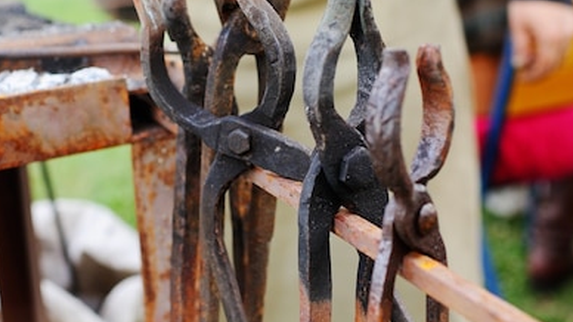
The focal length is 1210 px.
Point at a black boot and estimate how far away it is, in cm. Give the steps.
Location: (558, 231)
Endpoints: (545, 290), (572, 176)
Span in the image = √((572 - 545)² + (290 - 176)²) = 117 px
True span ≈ 30.2 cm
Distance from the camera = focal length · true span / span in the image = 1210 · 30.2 / 117 = 312.3 cm
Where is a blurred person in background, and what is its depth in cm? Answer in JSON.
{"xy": [485, 49], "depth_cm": 290.1}
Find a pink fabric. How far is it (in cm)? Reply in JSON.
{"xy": [554, 141], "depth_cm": 295.0}
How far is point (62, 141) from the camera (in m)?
1.773
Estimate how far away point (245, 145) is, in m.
1.590
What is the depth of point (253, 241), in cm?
169.0
